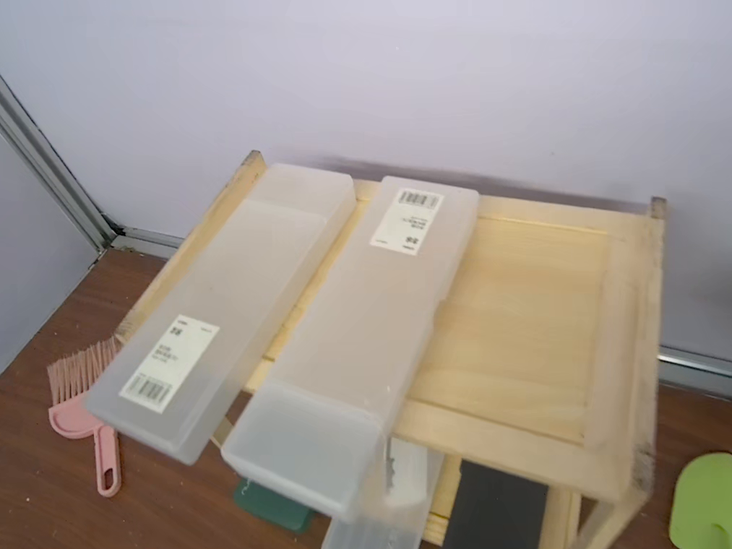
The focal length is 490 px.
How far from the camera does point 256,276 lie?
0.324 metres

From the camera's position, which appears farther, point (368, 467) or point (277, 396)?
point (277, 396)

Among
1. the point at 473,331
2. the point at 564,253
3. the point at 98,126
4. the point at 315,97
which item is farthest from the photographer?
the point at 98,126

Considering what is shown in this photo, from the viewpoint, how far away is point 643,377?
0.249 meters

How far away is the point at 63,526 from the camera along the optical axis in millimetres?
487

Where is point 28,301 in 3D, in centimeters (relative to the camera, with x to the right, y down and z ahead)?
(-49.2, 3.9, 70.4)

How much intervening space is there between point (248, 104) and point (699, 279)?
42.8 cm

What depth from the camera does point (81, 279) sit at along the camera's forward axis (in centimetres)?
77.0

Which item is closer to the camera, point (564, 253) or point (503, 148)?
point (564, 253)

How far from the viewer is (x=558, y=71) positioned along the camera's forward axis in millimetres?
352

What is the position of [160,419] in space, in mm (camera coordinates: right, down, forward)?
(-112, 75, 260)

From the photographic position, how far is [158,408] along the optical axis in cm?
26.5

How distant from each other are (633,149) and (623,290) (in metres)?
0.133

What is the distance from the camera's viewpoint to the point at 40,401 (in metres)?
0.598

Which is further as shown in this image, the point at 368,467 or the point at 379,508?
the point at 379,508

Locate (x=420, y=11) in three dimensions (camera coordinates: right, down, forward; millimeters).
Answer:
(39, -173, 359)

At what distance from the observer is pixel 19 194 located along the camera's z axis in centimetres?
67.4

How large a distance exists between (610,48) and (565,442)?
243mm

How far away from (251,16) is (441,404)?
0.329m

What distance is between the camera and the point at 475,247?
0.339 meters

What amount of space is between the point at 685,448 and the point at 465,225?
303 mm

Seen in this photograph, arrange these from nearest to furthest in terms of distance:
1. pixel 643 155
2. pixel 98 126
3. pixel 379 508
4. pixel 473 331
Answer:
pixel 473 331 → pixel 643 155 → pixel 379 508 → pixel 98 126

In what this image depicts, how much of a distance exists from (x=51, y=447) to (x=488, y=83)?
586mm
